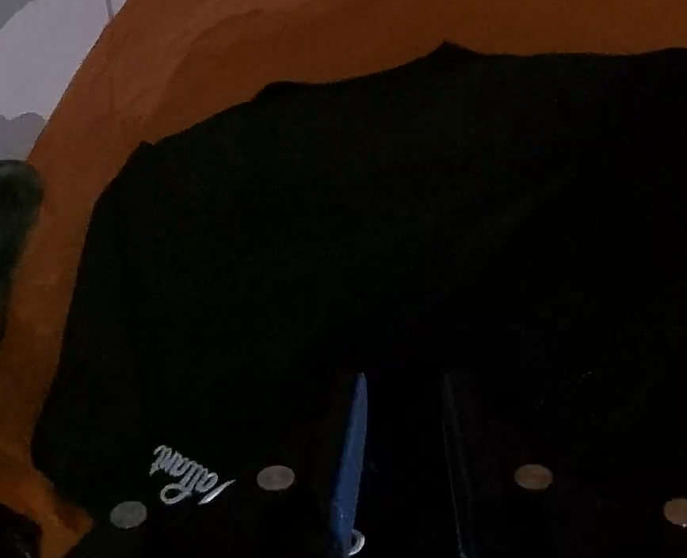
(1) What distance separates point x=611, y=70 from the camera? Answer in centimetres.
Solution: 20.1 cm
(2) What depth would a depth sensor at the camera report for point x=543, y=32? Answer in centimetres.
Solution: 24.9 cm
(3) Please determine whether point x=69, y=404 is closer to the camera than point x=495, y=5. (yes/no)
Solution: no
